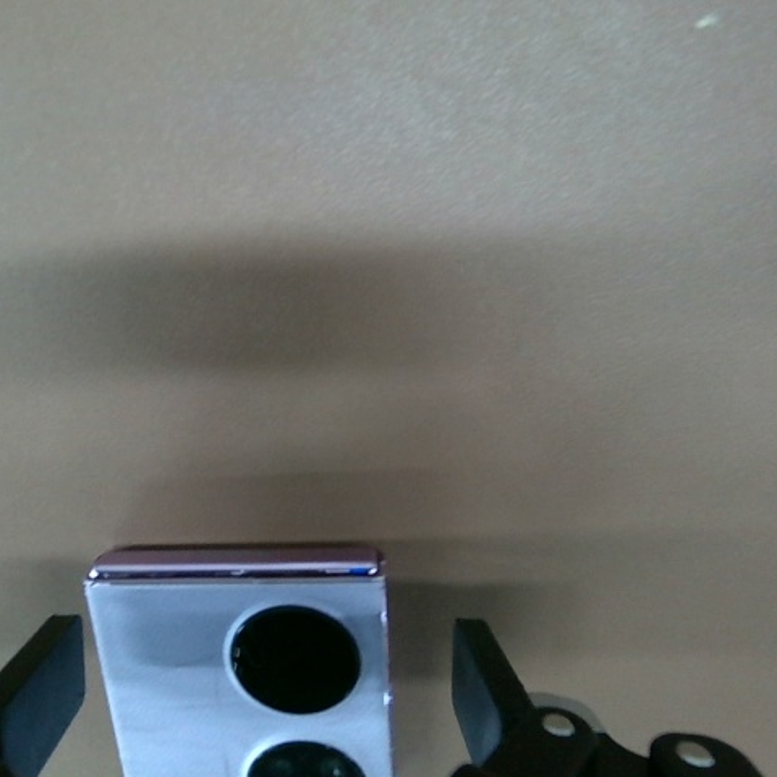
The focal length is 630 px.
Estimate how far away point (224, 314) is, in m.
0.144
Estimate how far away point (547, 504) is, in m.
0.150
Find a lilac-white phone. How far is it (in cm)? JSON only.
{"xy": [248, 664], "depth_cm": 15.3}
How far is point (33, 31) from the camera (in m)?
0.129
